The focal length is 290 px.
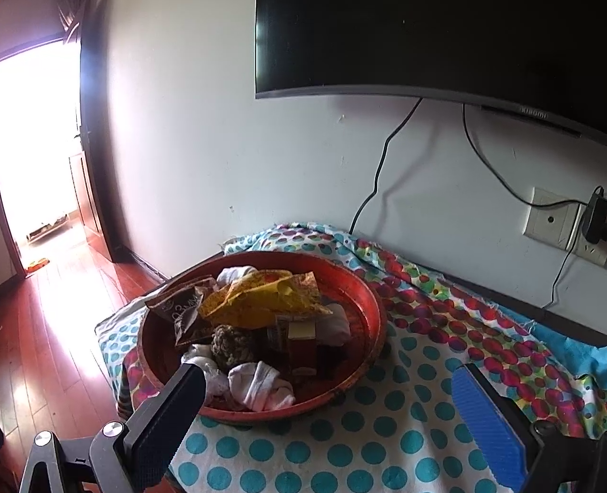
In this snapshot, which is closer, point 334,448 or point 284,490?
point 284,490

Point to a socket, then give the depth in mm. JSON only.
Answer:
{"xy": [568, 230], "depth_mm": 324}

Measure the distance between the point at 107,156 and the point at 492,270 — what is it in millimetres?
2047

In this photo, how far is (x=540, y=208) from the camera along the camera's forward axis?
351mm

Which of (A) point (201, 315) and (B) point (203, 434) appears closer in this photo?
(B) point (203, 434)

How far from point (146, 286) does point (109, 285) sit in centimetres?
33.9

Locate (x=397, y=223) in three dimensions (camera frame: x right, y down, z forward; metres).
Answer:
(0.178, -0.046, 0.543)

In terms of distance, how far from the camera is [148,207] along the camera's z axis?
51.06 inches

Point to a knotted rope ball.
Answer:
(230, 341)

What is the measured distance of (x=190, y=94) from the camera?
799 mm

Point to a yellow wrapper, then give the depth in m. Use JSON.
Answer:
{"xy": [258, 299], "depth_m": 0.300}

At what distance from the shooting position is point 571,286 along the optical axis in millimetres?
344

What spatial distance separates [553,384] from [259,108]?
781mm

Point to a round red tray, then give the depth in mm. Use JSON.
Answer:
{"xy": [368, 301], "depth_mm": 393}

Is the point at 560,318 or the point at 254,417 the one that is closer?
the point at 254,417

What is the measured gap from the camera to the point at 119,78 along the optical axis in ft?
3.687

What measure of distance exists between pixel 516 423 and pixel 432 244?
1.611 ft

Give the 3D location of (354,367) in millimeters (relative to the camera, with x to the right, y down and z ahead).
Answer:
(59, 140, 318)

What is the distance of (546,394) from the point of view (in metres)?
0.236

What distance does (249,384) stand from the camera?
0.268 m

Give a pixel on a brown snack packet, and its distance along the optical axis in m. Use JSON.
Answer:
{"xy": [178, 309], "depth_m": 0.365}

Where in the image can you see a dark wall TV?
(472, 25)

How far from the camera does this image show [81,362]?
102.2 cm
